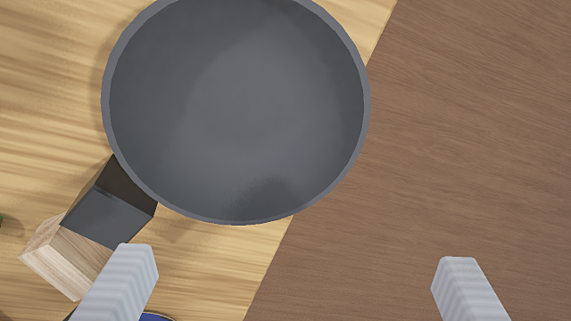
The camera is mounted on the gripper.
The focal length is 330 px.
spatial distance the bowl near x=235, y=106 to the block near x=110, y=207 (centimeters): 8
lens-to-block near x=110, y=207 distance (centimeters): 15
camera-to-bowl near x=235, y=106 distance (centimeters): 16
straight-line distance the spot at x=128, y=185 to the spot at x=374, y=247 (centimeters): 115
